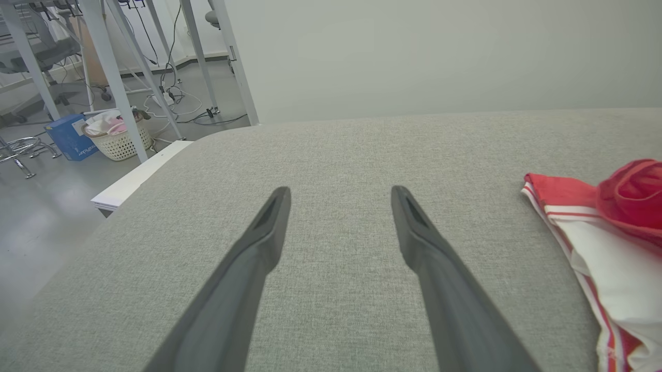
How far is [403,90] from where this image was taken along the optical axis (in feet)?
2.07

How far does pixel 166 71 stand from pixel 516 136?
9.318 feet

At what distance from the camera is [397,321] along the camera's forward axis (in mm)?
171

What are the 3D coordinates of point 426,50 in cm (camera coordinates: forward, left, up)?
(56.7, -21.5, 28.6)

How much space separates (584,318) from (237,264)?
222 mm

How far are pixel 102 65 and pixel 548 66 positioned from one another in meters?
1.32

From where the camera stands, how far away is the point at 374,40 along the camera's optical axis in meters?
0.57

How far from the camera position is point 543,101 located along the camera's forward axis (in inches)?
23.48

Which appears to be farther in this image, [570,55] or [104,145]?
[104,145]

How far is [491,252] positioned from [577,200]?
0.09 meters

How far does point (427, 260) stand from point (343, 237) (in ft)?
0.52

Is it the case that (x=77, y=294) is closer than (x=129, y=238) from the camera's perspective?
Yes

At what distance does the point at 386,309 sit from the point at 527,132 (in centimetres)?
31.4

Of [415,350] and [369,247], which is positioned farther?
[369,247]

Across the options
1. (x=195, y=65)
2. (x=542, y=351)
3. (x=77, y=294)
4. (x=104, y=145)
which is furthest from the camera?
(x=195, y=65)

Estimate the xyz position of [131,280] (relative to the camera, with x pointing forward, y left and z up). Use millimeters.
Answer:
(223, 184, -97)

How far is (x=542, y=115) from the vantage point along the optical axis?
0.38m

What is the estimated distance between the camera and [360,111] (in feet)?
2.24

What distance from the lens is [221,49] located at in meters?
2.58

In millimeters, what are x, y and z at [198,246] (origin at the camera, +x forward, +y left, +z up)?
(243, 130, -69)

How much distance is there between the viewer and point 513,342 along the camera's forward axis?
5.1 cm

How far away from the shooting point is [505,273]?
7.26 inches

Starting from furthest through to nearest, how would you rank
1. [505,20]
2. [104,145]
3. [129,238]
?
[104,145]
[505,20]
[129,238]
